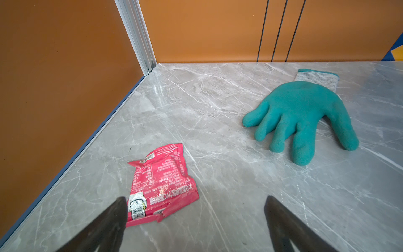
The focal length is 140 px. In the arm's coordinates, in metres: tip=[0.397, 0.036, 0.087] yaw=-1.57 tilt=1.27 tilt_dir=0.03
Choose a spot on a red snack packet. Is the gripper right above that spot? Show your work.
Red snack packet: at (161, 183)
Where the gripper would land: (202, 231)
Error right in the picture ≈ -0.047 m
Error up in the picture ≈ 0.043 m
Picture right, in the arm's axes = (cos(yaw), sin(yaw)) = (cos(-1.57), sin(-1.57)) = (0.001, -1.000)
Picture up, in the arm's axes = (-sin(yaw), cos(yaw)) = (1.000, 0.001)
Move = error right · picture right + error up · picture up = -0.047 · (0.001, -1.000) + 0.043 · (1.000, 0.001) = (0.043, 0.047) m
Target = tip + move = (0.397, 0.036) + (0.043, 0.047) = (0.440, 0.083) m
Length of the move = √(0.043² + 0.047²) = 0.064 m
Lined up (within 0.02 m)? 0.064 ≥ 0.02, so no
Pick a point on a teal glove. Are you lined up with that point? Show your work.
Teal glove: at (301, 118)
Where the gripper would land: (202, 231)
Error right in the picture ≈ 0.150 m
Error up in the picture ≈ 0.119 m
Picture right, in the arm's axes = (cos(yaw), sin(yaw)) = (cos(-1.57), sin(-1.57)) = (0.001, -1.000)
Picture up, in the arm's axes = (-sin(yaw), cos(yaw)) = (1.000, 0.001)
Move = error right · picture right + error up · picture up = 0.150 · (0.001, -1.000) + 0.119 · (1.000, 0.001) = (0.119, -0.150) m
Target = tip + move = (0.397, 0.036) + (0.119, -0.150) = (0.516, -0.114) m
Length of the move = √(0.119² + (-0.150)²) = 0.191 m
Lined up (within 0.02 m)? 0.191 ≥ 0.02, so no
